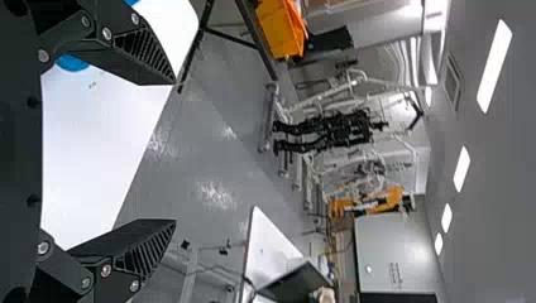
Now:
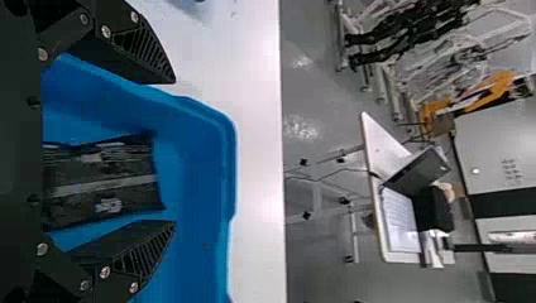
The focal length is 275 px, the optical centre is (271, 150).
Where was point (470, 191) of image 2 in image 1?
[362, 288]
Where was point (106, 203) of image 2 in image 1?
out of view
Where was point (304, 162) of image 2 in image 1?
[185, 244]
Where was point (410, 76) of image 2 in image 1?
[325, 171]
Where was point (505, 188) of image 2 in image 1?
[388, 291]
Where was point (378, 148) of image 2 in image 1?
[263, 248]
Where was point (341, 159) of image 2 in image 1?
[225, 251]
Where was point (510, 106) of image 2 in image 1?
[397, 217]
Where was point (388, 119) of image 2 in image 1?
[299, 207]
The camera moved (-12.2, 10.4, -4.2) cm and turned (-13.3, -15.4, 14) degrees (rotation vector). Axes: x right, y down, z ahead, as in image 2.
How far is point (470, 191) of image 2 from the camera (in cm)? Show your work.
Match in image 1: (362, 288)
Lens distortion: small
With the camera's turn undone = (362, 288) rotated by (13.3, 15.4, -14) degrees = (469, 193)
Shift in y = 193 - 191 = 2 px, too small to triangulate
Depth by eye ~ 677.5 cm
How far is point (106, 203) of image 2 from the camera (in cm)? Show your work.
Match in image 1: out of view, so can't triangulate
Depth by eye ~ 24.8 cm
